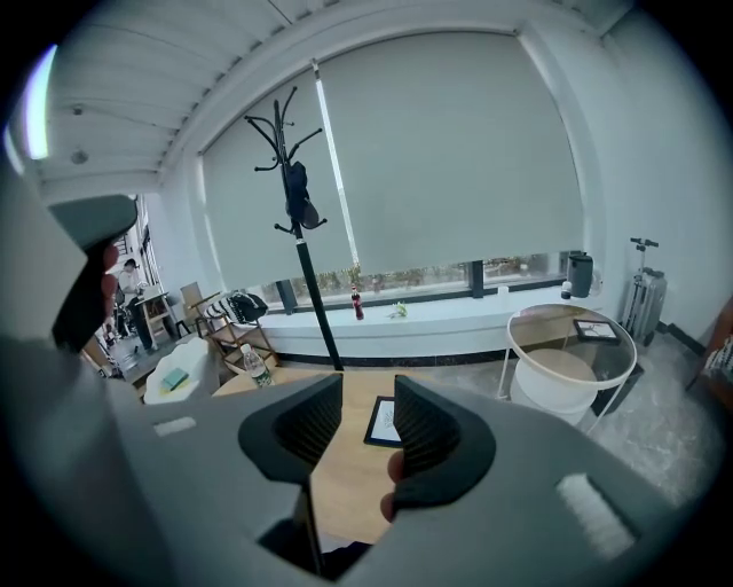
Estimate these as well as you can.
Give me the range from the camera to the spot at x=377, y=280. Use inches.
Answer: roughly 56.7 in
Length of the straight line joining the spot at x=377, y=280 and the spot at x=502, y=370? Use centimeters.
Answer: roughly 115.6 cm
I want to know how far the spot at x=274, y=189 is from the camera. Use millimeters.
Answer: roughly 1218 mm
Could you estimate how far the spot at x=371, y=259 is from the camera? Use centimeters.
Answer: roughly 120.7 cm
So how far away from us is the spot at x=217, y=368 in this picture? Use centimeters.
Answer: roughly 132.7 cm
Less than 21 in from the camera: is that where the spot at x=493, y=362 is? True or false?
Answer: false
